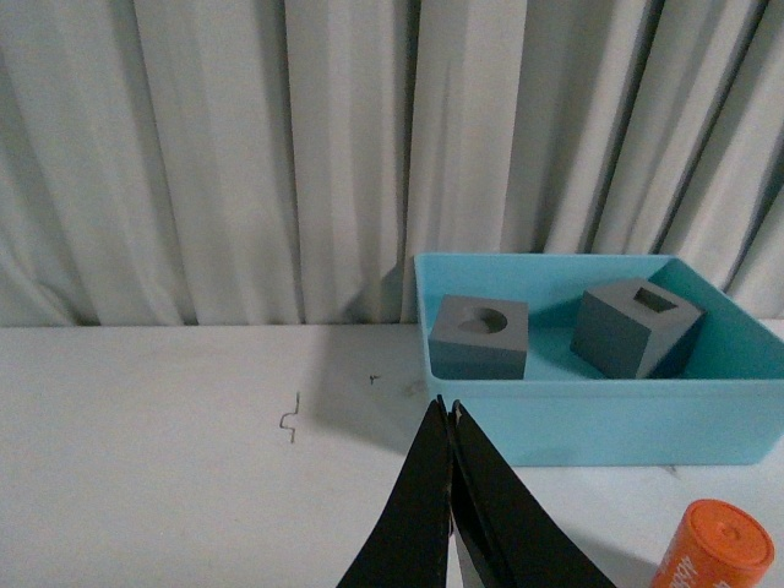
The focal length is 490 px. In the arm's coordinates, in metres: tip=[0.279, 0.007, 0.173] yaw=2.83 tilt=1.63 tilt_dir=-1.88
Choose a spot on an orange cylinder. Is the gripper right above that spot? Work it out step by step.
Orange cylinder: at (717, 559)
Going straight down, the gripper lands: below the image
Error right in the image ≈ 0.180 m
Error up in the image ≈ 0.095 m
Image right, in the arm's axes = (cos(yaw), sin(yaw)) = (cos(2.83), sin(2.83)) = (-0.952, 0.307)
Image up, in the arm's axes = (-sin(yaw), cos(yaw)) = (-0.307, -0.952)
Move = error right × image right + error up × image up = 0.180 × (-0.952, 0.307) + 0.095 × (-0.307, -0.952) = (-0.201, -0.035) m
Goal = tip + move = (0.279, 0.007) + (-0.201, -0.035) = (0.078, -0.028) m
Distance to move = √((-0.201)² + (-0.035)²) = 0.204 m
Lined up (within 0.02 m)? 0.204 ≥ 0.02, so no
